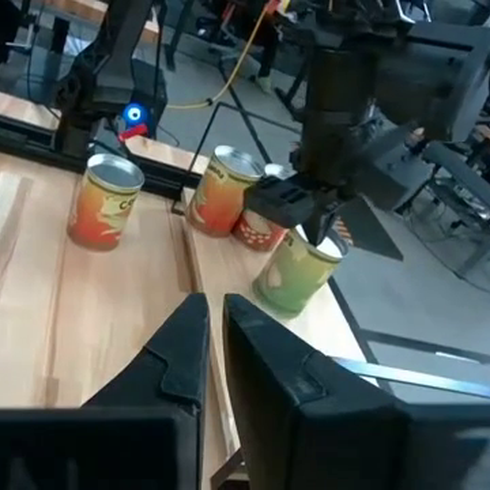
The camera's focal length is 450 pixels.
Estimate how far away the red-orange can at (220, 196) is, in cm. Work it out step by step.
True size ≈ 11.1 cm
Edges: (203, 232), (242, 153)
Size in pixels = sqrt((242 - 203)^2 + (232 - 153)^2) = 88 px
Depth = focal length * true size / size in pixels = 450 * 11.1 / 88 = 56.8 cm
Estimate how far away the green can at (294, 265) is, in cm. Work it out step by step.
True size ≈ 6.4 cm
Edges: (275, 252), (323, 285)
Size in pixels = sqrt((323 - 275)^2 + (285 - 252)^2) = 58 px
Depth = focal length * true size / size in pixels = 450 * 6.4 / 58 = 49.7 cm
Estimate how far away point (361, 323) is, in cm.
206.3
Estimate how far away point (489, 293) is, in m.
2.852
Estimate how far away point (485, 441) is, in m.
0.035
